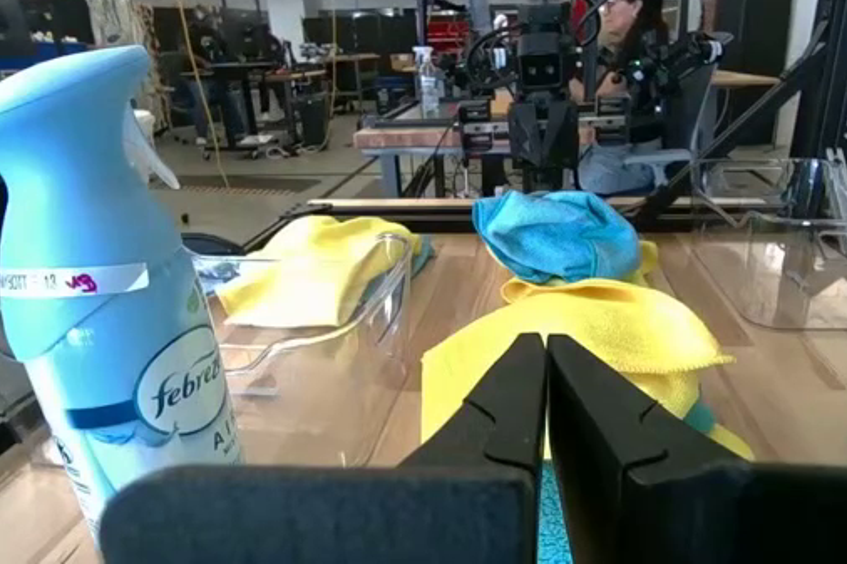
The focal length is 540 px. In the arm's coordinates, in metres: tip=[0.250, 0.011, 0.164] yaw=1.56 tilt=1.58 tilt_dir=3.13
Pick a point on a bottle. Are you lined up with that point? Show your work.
Bottle: pixel (102, 302)
Where the gripper would land if lowered vertically: below the picture
Offset right in the picture ≈ -0.136 m
Offset up in the picture ≈ 0.058 m
Picture right, in the arm's axes = (cos(yaw), sin(yaw)) = (cos(1.56), sin(1.56)) = (0.011, 1.000)
Picture up, in the arm's axes = (-sin(yaw), cos(yaw)) = (-1.000, 0.011)
Move = offset right × picture right + offset up × picture up = -0.136 × (0.011, 1.000) + 0.058 × (-1.000, 0.011) = (-0.059, -0.135) m
Target = tip + move = (0.250, 0.011) + (-0.059, -0.135) = (0.191, -0.124) m
Length of the move = √((-0.059)² + (-0.135)²) = 0.147 m
Lined up (within 0.02 m)? 0.147 ≥ 0.02, so no
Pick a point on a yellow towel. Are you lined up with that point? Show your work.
Yellow towel: pixel (300, 293)
Where the gripper would land if lowered vertically: below the picture
Offset right in the picture ≈ -0.205 m
Offset up in the picture ≈ 0.376 m
Picture right, in the arm's axes = (cos(yaw), sin(yaw)) = (cos(1.56), sin(1.56)) = (0.011, 1.000)
Picture up, in the arm's axes = (-sin(yaw), cos(yaw)) = (-1.000, 0.011)
Move = offset right × picture right + offset up × picture up = -0.205 × (0.011, 1.000) + 0.376 × (-1.000, 0.011) = (-0.378, -0.201) m
Target = tip + move = (0.250, 0.011) + (-0.378, -0.201) = (-0.128, -0.190) m
Length of the move = √((-0.378)² + (-0.201)²) = 0.428 m
Lined up (within 0.02 m)? 0.428 ≥ 0.02, so no
